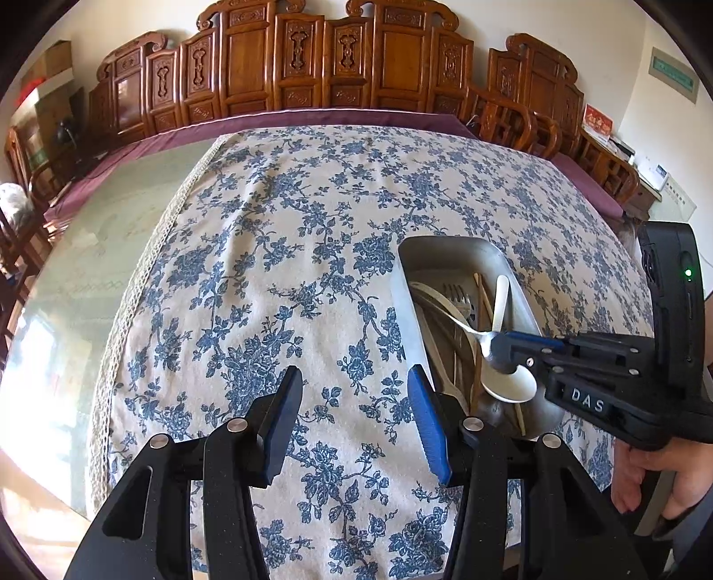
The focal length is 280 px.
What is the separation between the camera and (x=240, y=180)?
419 millimetres

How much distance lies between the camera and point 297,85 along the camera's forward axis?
3.186 feet

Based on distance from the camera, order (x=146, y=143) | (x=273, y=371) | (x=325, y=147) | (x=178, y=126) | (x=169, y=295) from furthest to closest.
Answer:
(x=178, y=126) → (x=146, y=143) → (x=325, y=147) → (x=169, y=295) → (x=273, y=371)

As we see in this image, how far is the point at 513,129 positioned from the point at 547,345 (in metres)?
0.971

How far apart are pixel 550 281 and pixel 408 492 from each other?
0.335 m

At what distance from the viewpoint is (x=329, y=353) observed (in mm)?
246

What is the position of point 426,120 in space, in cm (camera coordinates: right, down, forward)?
(29.6, -72.1, 97.9)

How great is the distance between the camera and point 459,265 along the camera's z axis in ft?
1.004

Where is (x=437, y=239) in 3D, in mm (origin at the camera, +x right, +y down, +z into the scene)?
(84, -54, 276)

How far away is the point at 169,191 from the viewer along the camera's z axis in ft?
1.336

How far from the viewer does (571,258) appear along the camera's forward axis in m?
0.366

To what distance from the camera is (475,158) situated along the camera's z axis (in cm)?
55.0

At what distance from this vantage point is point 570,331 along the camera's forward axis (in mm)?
275

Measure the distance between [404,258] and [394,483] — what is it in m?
0.214

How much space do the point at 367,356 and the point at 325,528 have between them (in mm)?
158

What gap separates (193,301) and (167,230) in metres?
0.165

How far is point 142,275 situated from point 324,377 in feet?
0.920

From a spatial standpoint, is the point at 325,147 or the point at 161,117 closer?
the point at 325,147

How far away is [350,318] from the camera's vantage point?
0.885 ft

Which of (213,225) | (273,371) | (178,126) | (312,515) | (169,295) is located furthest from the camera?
(178,126)

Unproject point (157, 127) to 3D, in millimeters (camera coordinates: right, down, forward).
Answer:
(-1024, -861, 954)

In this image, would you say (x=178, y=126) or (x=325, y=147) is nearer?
(x=325, y=147)
